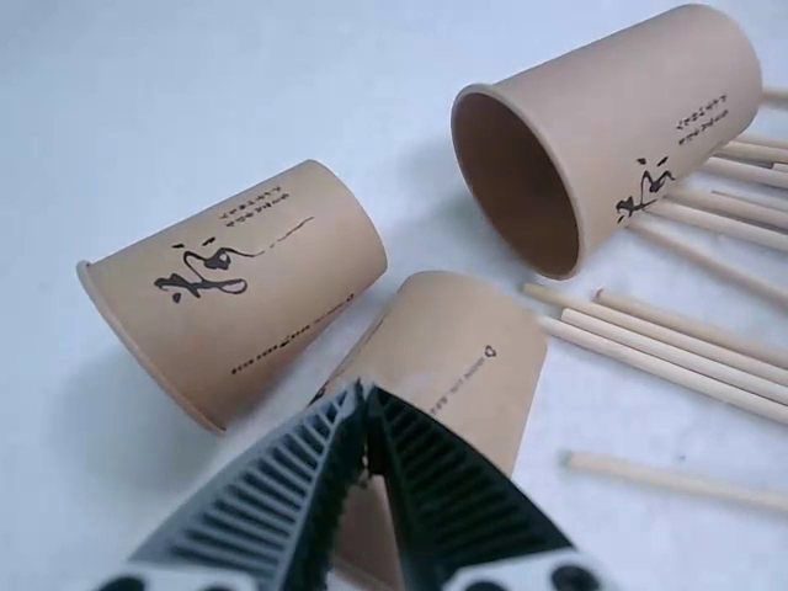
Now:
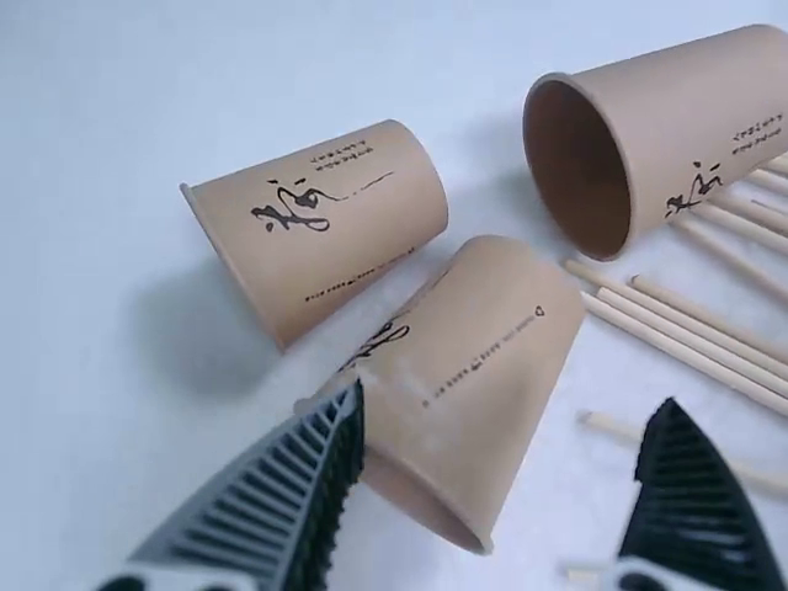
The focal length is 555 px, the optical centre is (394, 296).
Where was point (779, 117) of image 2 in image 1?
[723, 98]
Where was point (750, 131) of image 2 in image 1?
[694, 117]
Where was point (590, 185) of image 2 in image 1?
[537, 199]
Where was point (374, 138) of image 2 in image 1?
[290, 182]
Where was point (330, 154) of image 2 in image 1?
[242, 206]
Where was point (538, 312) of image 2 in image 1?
[488, 351]
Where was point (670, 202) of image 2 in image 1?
[619, 206]
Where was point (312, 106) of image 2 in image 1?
[237, 157]
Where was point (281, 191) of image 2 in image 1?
[188, 255]
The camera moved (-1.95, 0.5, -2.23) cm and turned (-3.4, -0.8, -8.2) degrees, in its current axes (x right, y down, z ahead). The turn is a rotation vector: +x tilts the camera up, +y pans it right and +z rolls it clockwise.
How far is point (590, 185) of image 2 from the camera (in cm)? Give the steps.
Match in image 1: (537, 199)
Lens distortion: small
Without the rotation = (537, 199) rotated by (3.4, 0.8, 8.2) degrees = (562, 187)
Parallax in x = 562 - 590 = -28 px
Pixels from centre = 562 - 394 = 168 px
Depth = (focal length * move right - pixels from centre * move ahead) / parallax = (555 * (-1.95) - 168 * (-2.23)) / (-28) = (-1082.25 - (-374.64)) / (-28) = -707.61 / (-28) = 25.3 cm
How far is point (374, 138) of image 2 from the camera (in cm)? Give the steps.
Match in image 1: (290, 182)
Lens distortion: small
Without the rotation = (290, 182) rotated by (3.4, 0.8, 8.2) degrees = (316, 134)
Parallax in x = 316 - 374 = -58 px
Pixels from centre = 316 - 394 = -78 px
Depth = (focal length * move right - pixels from centre * move ahead) / parallax = (555 * (-1.95) - (-78) * (-2.23)) / (-58) = (-1082.25 - 173.94) / (-58) = -1256.19 / (-58) = 21.7 cm
